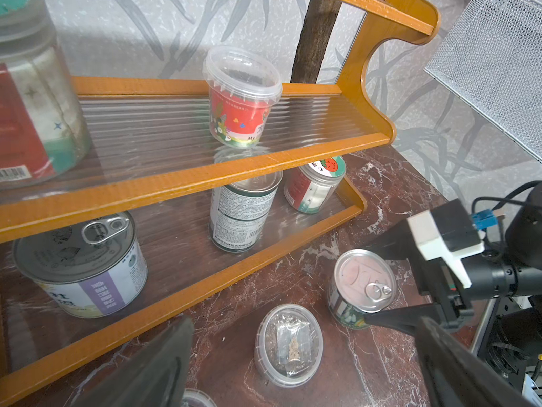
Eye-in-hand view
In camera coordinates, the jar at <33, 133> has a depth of 13.1 cm.
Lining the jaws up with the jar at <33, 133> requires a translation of 15.5 cm to the left and 6.2 cm up.
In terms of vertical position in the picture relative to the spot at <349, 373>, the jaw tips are further up.
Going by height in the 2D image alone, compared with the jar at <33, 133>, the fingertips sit lower.
